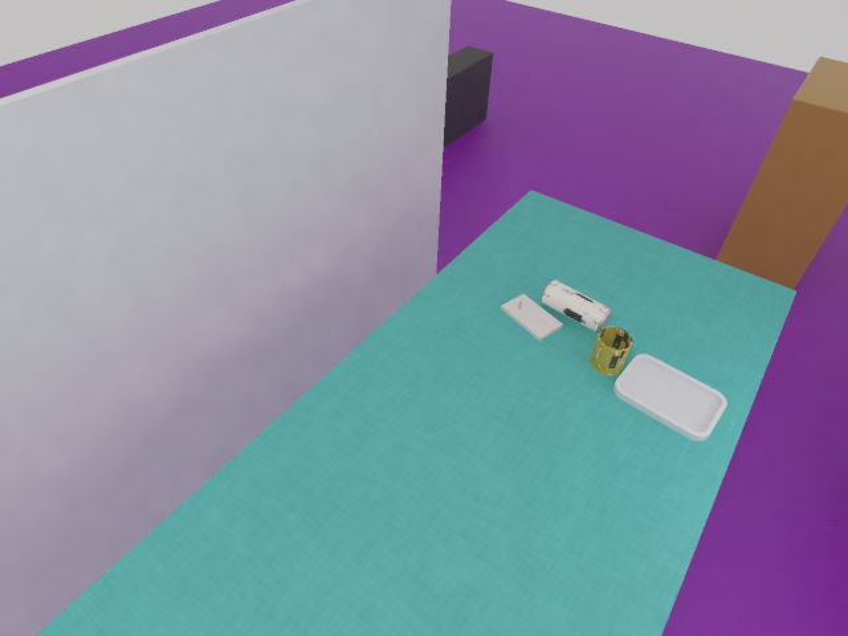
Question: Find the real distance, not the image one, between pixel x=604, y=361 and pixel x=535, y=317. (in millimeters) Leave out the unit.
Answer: 170

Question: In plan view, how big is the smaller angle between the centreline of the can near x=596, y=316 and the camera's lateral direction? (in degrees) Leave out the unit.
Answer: 42

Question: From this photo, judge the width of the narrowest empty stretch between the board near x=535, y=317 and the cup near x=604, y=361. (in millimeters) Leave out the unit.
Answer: 84

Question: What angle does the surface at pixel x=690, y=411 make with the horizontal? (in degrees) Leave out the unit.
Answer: 0

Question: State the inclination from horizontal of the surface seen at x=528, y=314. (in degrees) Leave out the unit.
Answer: 3

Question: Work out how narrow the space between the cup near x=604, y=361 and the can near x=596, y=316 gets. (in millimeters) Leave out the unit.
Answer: 35

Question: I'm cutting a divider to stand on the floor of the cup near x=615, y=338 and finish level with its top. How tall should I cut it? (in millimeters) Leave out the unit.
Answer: 60

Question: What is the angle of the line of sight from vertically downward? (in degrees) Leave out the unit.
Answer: 46

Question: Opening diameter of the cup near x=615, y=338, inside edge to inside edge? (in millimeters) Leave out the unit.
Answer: 55

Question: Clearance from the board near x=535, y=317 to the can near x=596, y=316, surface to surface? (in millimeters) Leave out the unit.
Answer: 10

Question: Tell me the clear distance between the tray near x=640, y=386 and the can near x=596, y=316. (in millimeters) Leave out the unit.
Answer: 81

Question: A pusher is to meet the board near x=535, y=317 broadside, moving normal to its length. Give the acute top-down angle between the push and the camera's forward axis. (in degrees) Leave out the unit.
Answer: 53

